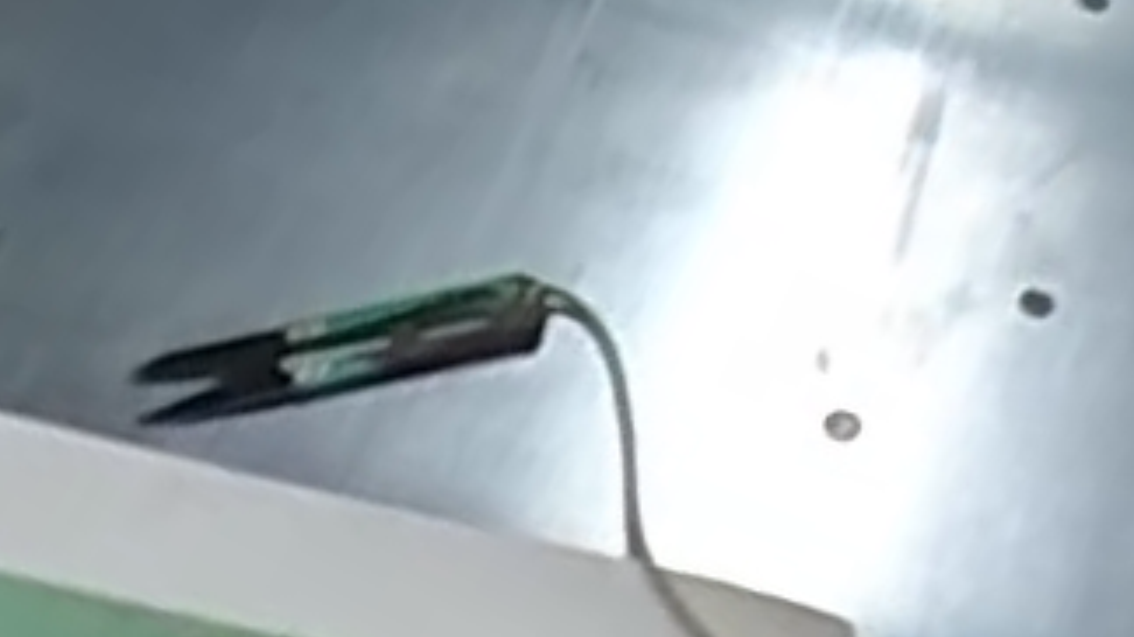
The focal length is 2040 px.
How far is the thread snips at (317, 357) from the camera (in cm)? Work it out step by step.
Edge pixels: (137, 384), (547, 294)
True span ~ 11.2 cm
Apparent span = sqrt((547 - 137)**2 + (384 - 294)**2) = 420 px
Distance = focal length * true span / apparent span = 2040 * 11.2 / 420 = 54.4 cm
